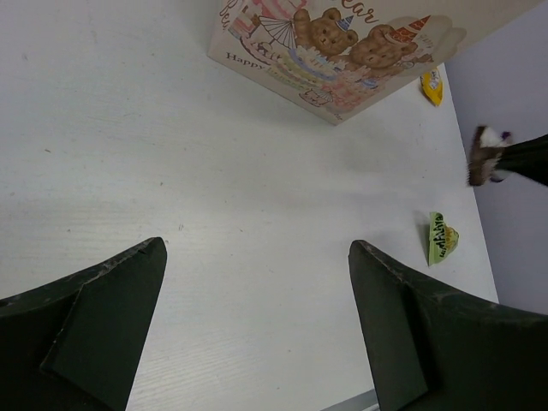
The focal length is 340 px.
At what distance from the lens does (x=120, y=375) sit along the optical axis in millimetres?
107

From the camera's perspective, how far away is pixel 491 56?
0.735 metres

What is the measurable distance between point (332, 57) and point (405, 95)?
342mm

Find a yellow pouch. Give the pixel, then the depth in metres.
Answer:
(433, 83), 0.660 metres

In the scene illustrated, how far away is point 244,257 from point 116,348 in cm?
25.1

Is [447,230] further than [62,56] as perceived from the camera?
Yes

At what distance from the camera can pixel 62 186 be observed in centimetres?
27.2

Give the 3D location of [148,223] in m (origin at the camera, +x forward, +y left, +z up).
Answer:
(0.305, 0.108, -0.013)

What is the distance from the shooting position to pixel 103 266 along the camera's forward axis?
107 millimetres

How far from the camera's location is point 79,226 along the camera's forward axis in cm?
27.2

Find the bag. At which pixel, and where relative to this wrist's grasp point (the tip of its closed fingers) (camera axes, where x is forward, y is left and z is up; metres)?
[334, 50], offset (0.190, -0.073, 0.177)

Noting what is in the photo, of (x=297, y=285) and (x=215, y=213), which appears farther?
(x=297, y=285)

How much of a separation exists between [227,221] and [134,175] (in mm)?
101

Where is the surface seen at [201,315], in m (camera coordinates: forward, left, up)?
(0.314, 0.062, -0.100)

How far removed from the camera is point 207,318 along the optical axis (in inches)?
12.46

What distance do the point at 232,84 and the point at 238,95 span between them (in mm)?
15

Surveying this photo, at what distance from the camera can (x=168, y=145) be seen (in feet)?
1.091

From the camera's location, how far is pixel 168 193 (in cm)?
32.2

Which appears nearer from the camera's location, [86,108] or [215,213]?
[86,108]
